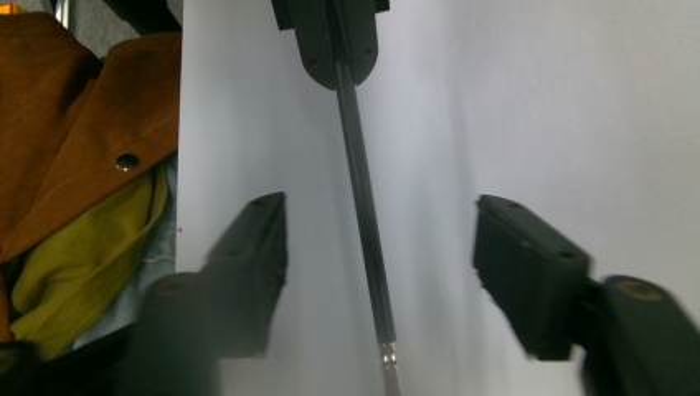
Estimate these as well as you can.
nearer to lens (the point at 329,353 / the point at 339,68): the point at 339,68
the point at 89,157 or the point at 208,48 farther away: the point at 89,157
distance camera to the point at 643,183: 15.0 cm
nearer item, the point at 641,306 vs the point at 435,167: the point at 641,306
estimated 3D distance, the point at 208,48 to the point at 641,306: 20.6 cm
